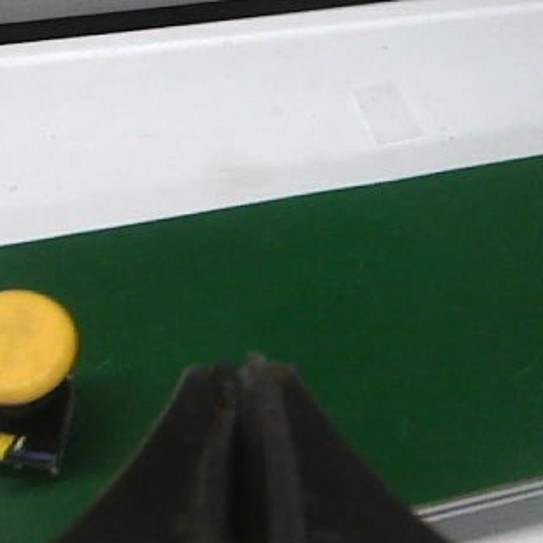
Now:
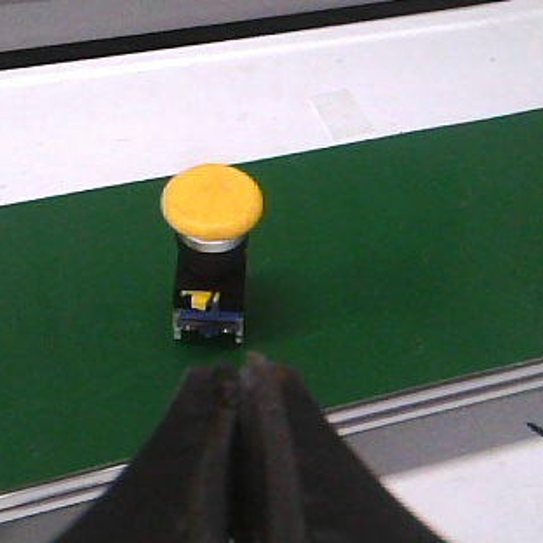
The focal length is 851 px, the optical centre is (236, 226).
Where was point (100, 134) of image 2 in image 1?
[120, 129]
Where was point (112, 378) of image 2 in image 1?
hidden
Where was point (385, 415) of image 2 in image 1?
[439, 521]
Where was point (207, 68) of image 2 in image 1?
[240, 51]
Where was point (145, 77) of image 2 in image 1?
[170, 59]
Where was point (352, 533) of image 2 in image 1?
on the gripper
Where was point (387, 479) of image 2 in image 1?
out of view
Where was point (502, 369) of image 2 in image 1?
out of view
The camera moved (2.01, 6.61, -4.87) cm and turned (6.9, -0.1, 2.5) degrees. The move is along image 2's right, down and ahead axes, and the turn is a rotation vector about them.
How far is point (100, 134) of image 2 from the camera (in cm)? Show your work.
Match in image 1: (120, 129)
Lens distortion: small
With the camera's turn undone = (120, 129) rotated by (-6.9, 0.1, -2.5) degrees = (120, 237)
Disparity in y = 237 - 134 = 103 px
Pixels from centre = 237 - 226 = 11 px
Depth = (focal length · move down - pixels from centre · move ahead) / disparity = (851 · 6.61 - 11 · (-4.87)) / 103 = (5625.11 - (-53.57)) / 103 = 5678.68 / 103 = 55.1 cm
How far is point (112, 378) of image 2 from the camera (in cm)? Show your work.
Match in image 1: hidden, so can't triangulate
Estimated depth ≈ 35.0 cm
